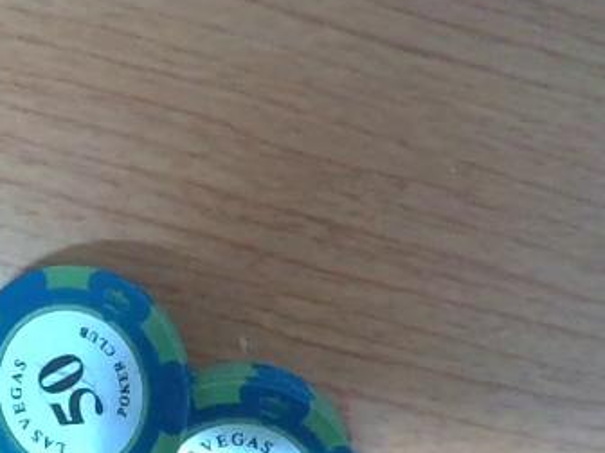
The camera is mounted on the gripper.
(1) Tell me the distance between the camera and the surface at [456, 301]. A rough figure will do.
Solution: around 12 cm
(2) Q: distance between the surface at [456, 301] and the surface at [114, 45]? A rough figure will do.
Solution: around 7 cm
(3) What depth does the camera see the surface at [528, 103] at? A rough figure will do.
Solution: around 12 cm
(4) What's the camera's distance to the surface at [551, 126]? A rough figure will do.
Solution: around 12 cm
